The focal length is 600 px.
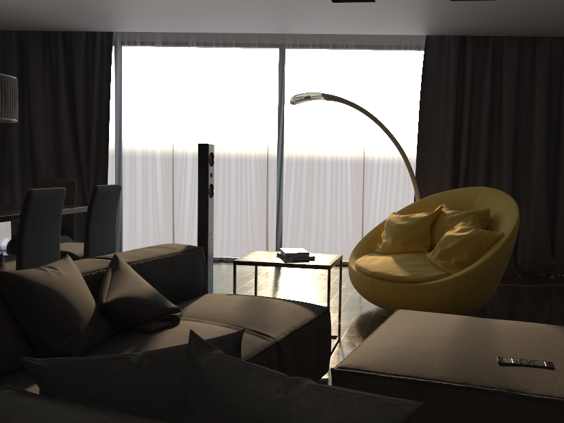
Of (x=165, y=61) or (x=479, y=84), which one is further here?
(x=165, y=61)

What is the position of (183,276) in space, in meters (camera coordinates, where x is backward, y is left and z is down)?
(-3.34, 0.53, 0.36)

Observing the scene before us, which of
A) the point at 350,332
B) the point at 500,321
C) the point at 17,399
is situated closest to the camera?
the point at 17,399

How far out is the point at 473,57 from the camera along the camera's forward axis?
19.9 feet

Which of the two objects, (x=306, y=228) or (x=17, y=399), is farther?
(x=306, y=228)

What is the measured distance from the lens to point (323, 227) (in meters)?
6.79

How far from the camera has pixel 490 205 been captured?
4.66 meters

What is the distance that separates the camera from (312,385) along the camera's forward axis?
115 cm

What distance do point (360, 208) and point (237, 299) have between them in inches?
149

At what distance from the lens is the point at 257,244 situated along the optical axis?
6.96 meters

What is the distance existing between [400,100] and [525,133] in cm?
139

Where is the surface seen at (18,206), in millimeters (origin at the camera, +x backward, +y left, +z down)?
(-5001, 2075, -38)

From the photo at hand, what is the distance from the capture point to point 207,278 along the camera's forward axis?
3946 millimetres

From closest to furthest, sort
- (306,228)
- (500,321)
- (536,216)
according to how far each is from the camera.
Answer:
(500,321) → (536,216) → (306,228)

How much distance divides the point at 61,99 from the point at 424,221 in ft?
14.5

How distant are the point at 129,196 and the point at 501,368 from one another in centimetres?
571

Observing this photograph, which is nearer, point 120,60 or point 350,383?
point 350,383

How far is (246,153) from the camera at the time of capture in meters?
6.93

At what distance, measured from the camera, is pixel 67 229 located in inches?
218

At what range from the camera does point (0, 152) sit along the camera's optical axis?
23.4 feet

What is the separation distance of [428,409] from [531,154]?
15.3ft

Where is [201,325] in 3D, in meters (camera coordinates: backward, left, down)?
(-2.68, 0.35, 0.50)

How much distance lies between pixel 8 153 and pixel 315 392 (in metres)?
6.89
